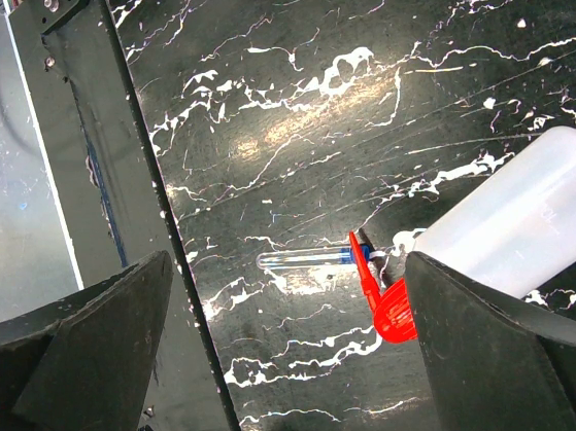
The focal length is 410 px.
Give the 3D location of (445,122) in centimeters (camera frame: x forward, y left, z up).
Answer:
(25.5, -10.1, 5.9)

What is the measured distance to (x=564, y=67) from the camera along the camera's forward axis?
0.745 feet

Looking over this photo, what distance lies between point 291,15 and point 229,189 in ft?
0.460

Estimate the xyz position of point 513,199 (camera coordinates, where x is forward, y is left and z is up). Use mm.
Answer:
(203, -115, 8)

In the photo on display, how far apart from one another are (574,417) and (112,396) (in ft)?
0.319

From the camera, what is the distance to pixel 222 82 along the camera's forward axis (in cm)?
32.3

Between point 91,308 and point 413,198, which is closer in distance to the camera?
point 91,308

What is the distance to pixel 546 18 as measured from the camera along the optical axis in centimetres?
22.9

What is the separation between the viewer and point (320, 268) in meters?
0.296

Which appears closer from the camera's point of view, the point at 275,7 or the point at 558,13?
the point at 558,13

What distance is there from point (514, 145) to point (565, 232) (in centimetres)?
7.2

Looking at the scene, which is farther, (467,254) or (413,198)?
(413,198)

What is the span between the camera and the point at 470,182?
0.251m

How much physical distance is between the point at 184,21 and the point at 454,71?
22.3cm

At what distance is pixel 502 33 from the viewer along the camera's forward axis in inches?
9.42

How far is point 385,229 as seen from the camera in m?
0.275

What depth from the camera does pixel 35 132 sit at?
0.417 meters
